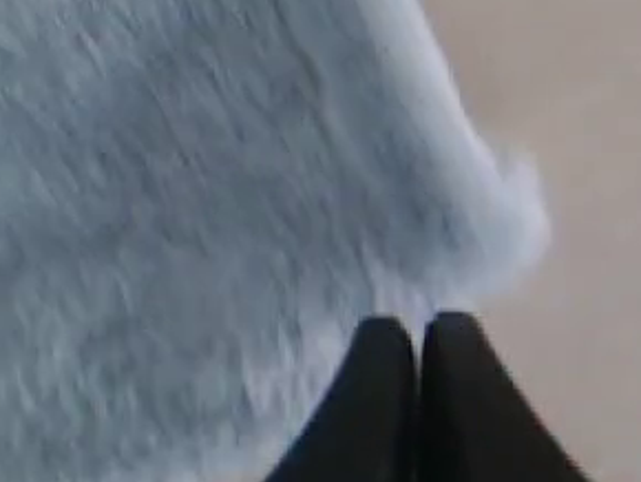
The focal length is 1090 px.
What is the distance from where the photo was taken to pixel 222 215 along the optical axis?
19.1cm

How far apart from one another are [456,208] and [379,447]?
10.1 cm

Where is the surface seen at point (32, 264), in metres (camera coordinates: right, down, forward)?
(-0.050, 0.004, 0.199)

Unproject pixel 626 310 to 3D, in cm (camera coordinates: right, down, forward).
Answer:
(5.5, 1.3, 19.4)

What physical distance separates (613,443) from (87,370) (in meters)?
0.097

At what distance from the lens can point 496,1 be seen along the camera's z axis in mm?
175

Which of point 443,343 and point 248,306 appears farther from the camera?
point 248,306

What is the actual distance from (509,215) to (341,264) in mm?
31

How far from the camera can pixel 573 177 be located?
186mm

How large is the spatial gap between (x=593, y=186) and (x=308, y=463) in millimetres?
111

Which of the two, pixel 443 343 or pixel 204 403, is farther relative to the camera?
pixel 204 403

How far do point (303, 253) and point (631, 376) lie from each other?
0.211 feet

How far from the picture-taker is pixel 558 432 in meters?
0.207

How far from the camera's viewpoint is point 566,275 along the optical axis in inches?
7.62

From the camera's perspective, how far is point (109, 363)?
20.4 centimetres

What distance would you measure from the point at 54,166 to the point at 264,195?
0.118ft

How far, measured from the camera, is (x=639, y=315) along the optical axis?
19.4 cm

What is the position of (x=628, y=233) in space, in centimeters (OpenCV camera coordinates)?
(5.4, -0.1, 18.8)

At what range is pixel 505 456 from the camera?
0.088 metres

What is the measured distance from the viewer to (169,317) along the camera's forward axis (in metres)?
0.200
